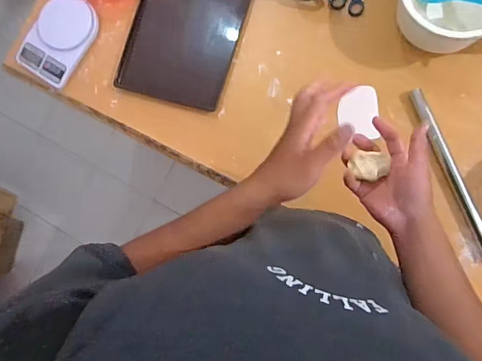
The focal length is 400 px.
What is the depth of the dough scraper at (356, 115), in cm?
82.0
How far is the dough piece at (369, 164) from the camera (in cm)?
54.6
